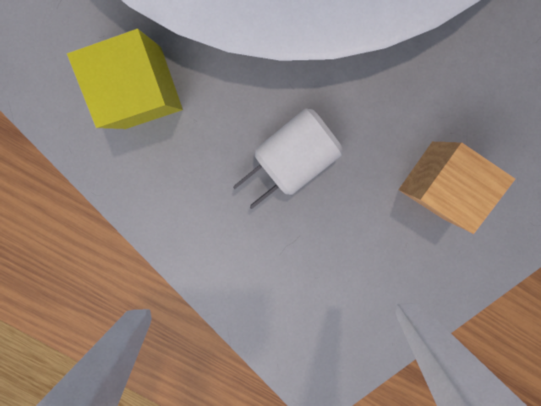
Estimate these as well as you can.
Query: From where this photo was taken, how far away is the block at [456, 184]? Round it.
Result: Maybe 0.16 m.
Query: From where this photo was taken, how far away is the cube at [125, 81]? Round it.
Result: Maybe 0.15 m.
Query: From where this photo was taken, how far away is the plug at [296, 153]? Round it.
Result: Maybe 0.17 m.
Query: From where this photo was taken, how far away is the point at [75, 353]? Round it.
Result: Maybe 0.21 m.
